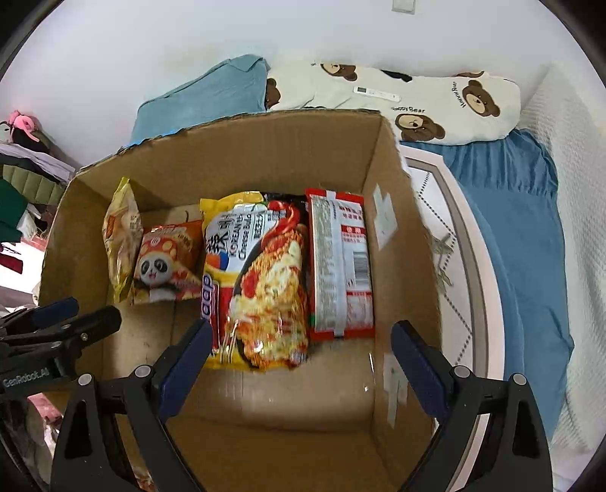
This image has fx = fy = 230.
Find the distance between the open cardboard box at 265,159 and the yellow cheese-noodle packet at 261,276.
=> roughly 3.7 inches
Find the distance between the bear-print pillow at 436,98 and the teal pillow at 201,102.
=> roughly 32.5 inches
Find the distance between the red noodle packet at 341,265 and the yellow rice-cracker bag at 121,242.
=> roughly 8.2 inches
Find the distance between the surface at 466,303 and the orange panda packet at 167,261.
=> roughly 10.8 inches
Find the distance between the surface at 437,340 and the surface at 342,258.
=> roughly 4.4 inches
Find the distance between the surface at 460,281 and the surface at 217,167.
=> roughly 9.8 inches
